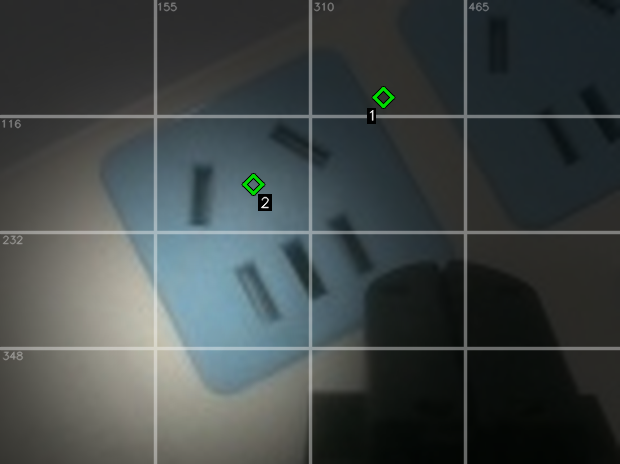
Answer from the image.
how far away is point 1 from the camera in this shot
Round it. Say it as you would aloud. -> Five inches
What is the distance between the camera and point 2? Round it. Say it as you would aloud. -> Five inches
